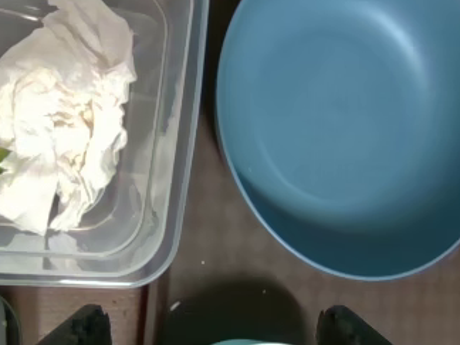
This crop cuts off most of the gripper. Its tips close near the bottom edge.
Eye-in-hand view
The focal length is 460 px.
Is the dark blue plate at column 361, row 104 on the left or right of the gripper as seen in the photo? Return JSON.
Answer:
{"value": "right"}
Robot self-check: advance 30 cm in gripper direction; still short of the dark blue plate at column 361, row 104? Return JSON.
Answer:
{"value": false}
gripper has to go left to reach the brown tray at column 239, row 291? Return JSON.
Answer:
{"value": false}
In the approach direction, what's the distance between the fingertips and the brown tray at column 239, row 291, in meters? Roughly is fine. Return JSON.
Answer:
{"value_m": 0.15}
